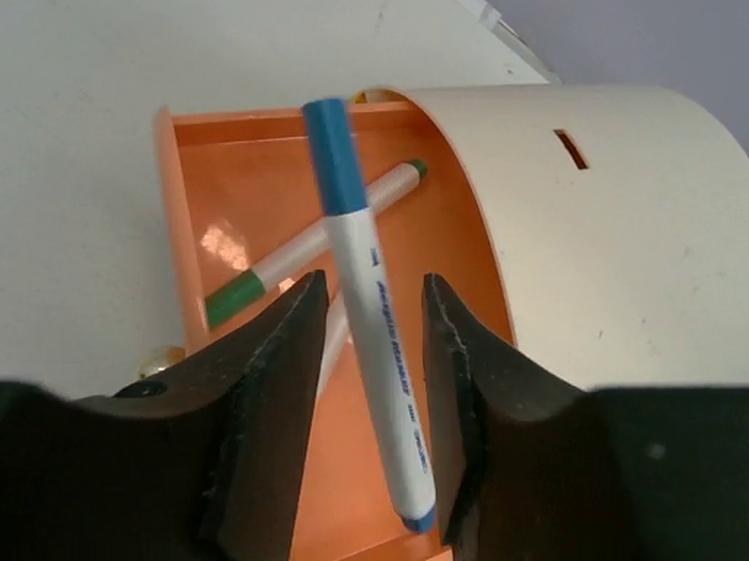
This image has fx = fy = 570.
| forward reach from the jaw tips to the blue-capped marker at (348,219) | 0.7cm |
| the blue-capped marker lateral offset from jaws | left 0.5cm |
